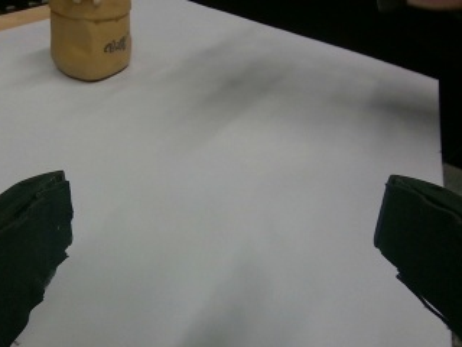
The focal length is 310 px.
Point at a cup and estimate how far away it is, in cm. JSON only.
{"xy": [90, 39], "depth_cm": 28.9}
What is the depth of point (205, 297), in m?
0.17
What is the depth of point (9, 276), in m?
0.06
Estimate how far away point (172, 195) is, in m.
0.22
